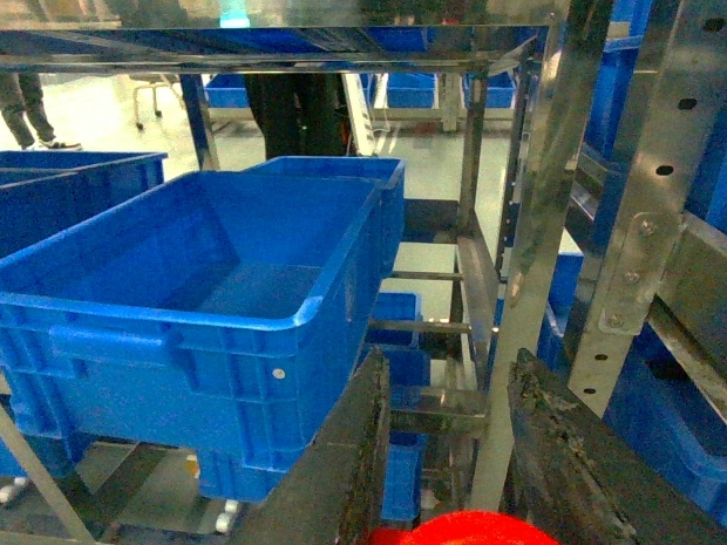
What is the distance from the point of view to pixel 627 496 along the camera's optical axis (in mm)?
61

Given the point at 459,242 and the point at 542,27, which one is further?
the point at 459,242

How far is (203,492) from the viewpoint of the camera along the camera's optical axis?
893 millimetres

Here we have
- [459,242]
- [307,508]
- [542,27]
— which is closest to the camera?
[307,508]

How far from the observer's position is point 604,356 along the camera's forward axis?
1.557 ft

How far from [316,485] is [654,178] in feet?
1.317

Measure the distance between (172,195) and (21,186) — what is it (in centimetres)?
29.6

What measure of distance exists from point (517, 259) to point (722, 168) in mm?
168

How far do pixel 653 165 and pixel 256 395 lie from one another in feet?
1.209

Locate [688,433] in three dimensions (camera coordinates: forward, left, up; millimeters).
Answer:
(430, -306, -152)

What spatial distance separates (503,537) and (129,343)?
36.3 centimetres

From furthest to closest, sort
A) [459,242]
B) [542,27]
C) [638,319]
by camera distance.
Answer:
[459,242] → [638,319] → [542,27]

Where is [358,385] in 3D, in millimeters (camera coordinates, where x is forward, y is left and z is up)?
(86, 1, -21)

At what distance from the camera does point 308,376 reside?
0.397m

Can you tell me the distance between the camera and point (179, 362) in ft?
1.237

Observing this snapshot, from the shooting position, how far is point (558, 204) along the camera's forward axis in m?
0.366

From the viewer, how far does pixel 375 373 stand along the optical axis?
0.295 ft

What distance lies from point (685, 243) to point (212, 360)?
0.400 metres

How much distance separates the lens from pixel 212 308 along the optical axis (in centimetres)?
69.8

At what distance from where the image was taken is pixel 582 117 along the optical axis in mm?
330

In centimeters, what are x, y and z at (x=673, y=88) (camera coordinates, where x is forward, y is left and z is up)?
(33.3, -22.2, 13.2)

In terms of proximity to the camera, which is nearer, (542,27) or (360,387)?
(360,387)
